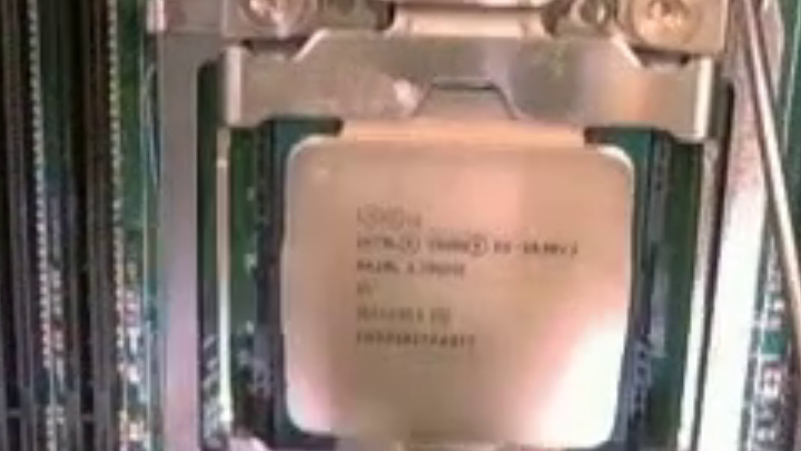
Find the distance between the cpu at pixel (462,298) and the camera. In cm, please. Roughly 16 centimetres
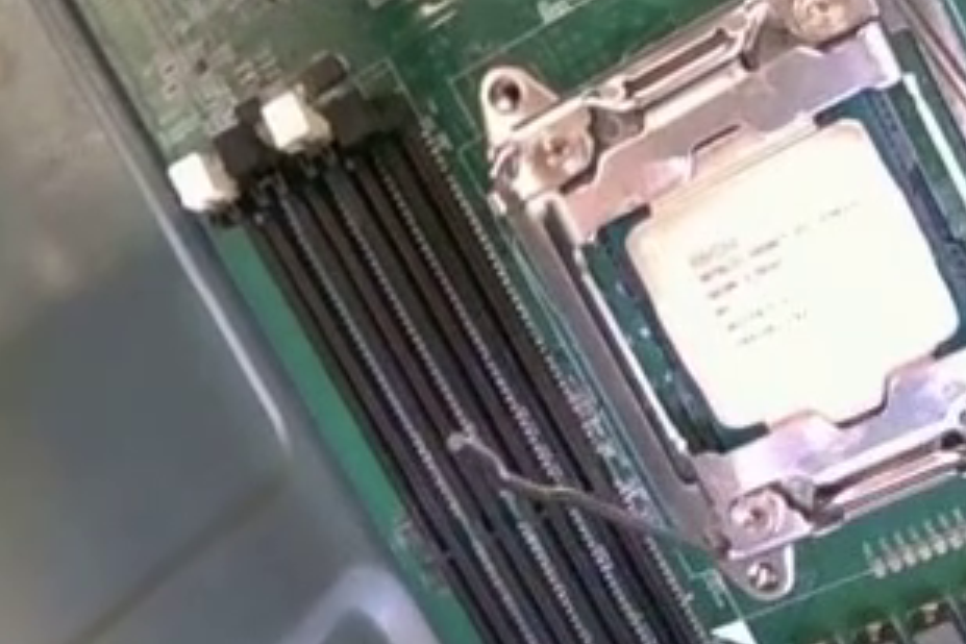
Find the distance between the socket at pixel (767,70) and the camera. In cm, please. Roughly 19 centimetres
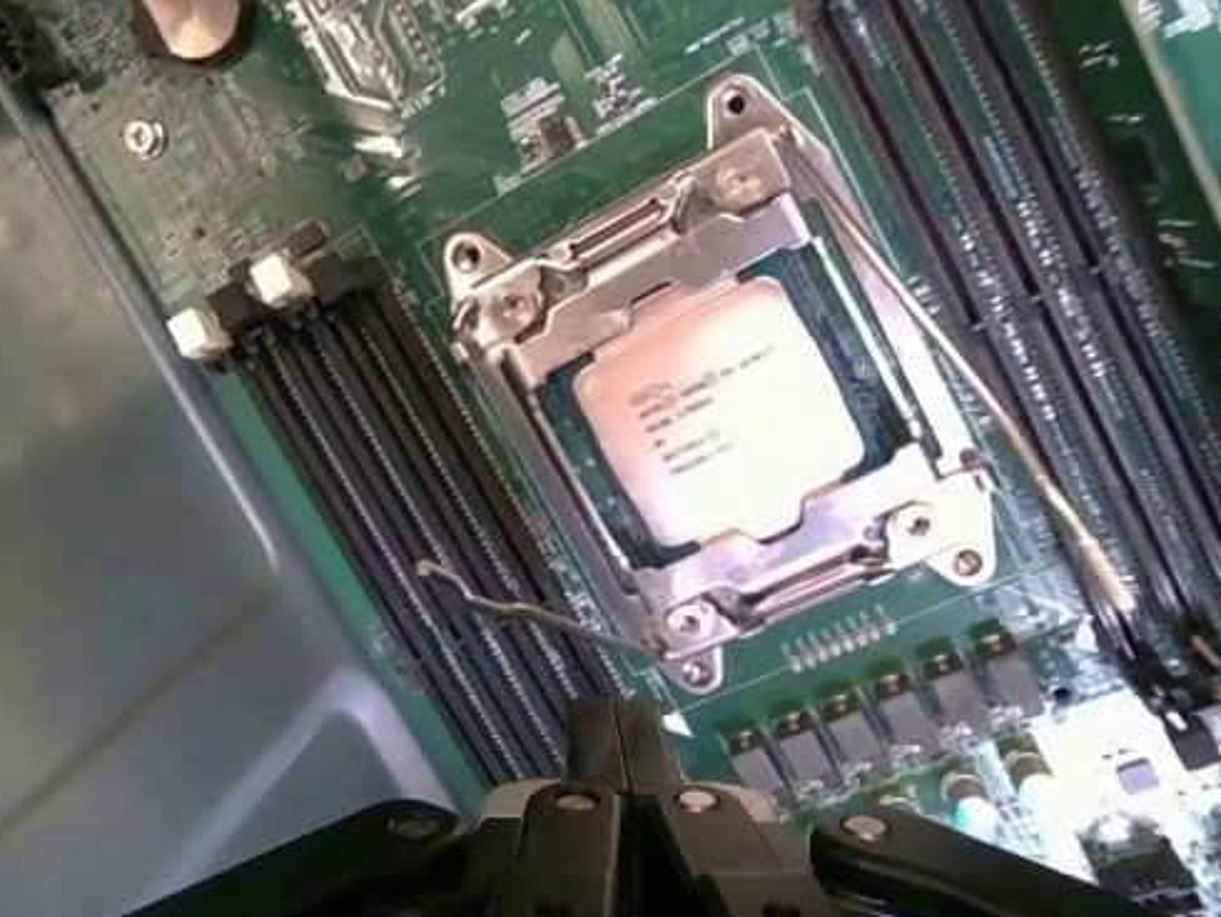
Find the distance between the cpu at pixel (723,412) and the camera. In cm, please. Roughly 18 centimetres
